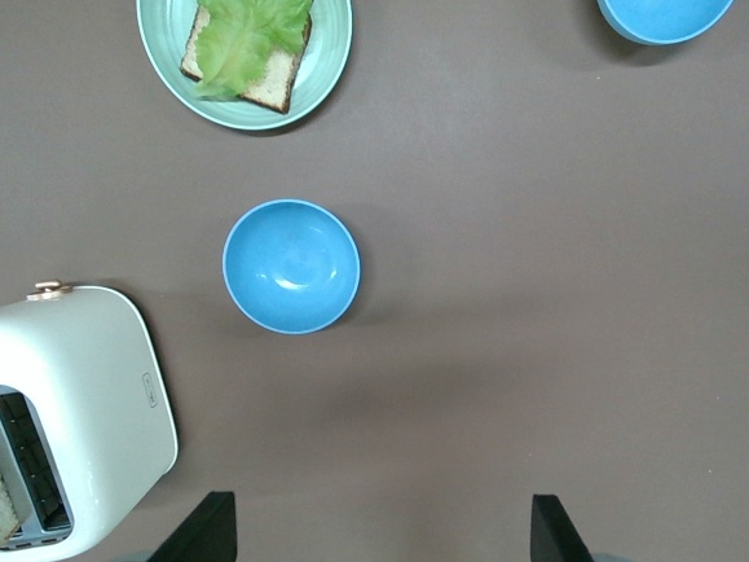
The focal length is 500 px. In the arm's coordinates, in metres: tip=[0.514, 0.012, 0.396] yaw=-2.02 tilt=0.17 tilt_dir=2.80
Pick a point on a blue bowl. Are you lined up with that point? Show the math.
Blue bowl: at (291, 257)
Spot straight below the gripper: (401, 277)
Gap right in the image ~ -0.116 m
Gap up in the image ~ 0.027 m
Image right, in the arm's axes = (cos(yaw), sin(yaw)) = (cos(-2.02), sin(-2.02)) = (-0.434, -0.901)
Image up, in the arm's axes = (-sin(yaw), cos(yaw)) = (0.901, -0.434)
Move = gap right * image right + gap up * image up = -0.116 * (-0.434, -0.901) + 0.027 * (0.901, -0.434) = (0.075, 0.093) m
Goal = tip + move = (0.514, 0.012) + (0.075, 0.093) = (0.589, 0.105) m
Length of the move = sqrt(0.075**2 + 0.093**2) = 0.119 m
Lined up (within 0.02 m)? 0.119 >= 0.02, so no
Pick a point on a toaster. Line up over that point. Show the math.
Toaster: at (87, 438)
Spot straight below the gripper: (401, 277)
Gap right in the image ~ -0.267 m
Gap up in the image ~ -0.102 m
Image right, in the arm's axes = (cos(yaw), sin(yaw)) = (cos(-2.02), sin(-2.02)) = (-0.434, -0.901)
Image up, in the arm's axes = (-sin(yaw), cos(yaw)) = (0.901, -0.434)
Move = gap right * image right + gap up * image up = -0.267 * (-0.434, -0.901) + (-0.102) * (0.901, -0.434) = (0.024, 0.285) m
Goal = tip + move = (0.514, 0.012) + (0.024, 0.285) = (0.538, 0.297) m
Length of the move = sqrt(0.024**2 + 0.285**2) = 0.286 m
Already lined up (within 0.02 m)? 0.286 >= 0.02, so no
